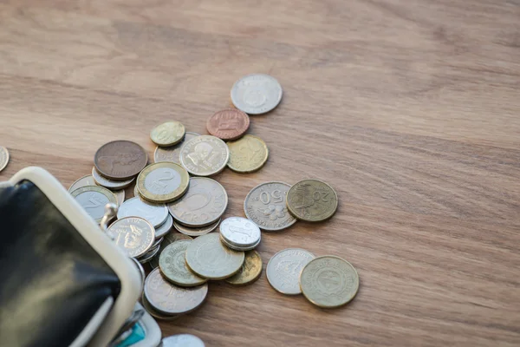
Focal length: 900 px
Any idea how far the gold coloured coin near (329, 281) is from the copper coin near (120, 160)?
Roughly 11.7 cm in a straight line.
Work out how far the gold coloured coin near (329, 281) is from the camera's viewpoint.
Looks like 38.1 cm.
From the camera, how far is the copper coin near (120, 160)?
The copper coin near (120, 160) sits about 42.3 cm away.
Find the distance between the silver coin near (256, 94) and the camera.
That's 45.1 cm.
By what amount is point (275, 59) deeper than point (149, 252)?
It's 8.0 cm deeper.
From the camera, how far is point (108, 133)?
Approximately 43.7 cm.
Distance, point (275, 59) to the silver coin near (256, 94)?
Roughly 2.8 cm.
